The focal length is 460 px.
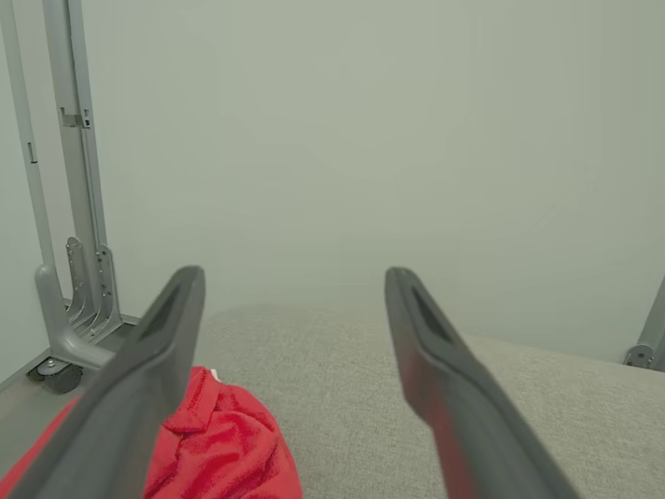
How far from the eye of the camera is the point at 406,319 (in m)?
0.095

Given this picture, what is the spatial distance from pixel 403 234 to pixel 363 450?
0.474m

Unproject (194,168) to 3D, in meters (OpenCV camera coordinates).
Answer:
(-0.242, -0.144, 0.786)

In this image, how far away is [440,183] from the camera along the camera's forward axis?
0.714 m

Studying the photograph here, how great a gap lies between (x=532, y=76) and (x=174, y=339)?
67.8 cm

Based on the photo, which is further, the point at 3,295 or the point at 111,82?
the point at 111,82

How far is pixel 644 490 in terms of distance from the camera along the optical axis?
1.020 feet

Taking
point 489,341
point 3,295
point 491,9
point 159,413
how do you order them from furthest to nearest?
point 3,295, point 491,9, point 489,341, point 159,413

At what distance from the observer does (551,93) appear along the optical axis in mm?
644

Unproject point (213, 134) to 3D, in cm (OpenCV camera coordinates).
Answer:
(-20.0, -19.4, 75.5)

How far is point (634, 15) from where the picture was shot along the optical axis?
1.956 ft

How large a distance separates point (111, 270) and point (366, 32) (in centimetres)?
66.8

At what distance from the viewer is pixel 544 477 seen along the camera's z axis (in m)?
0.066

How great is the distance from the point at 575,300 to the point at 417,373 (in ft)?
2.442

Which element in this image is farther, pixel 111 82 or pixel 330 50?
pixel 111 82

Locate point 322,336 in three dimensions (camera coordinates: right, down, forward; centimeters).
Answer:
(-1.0, 8.7, 45.8)

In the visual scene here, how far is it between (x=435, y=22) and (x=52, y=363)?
86.2 cm

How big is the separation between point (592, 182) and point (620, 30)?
193 mm

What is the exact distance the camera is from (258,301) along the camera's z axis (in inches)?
33.80

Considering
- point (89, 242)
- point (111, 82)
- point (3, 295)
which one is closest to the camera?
point (3, 295)

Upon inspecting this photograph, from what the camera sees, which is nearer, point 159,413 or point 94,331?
point 159,413

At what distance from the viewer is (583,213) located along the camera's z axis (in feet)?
2.270

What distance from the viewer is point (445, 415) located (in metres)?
0.079
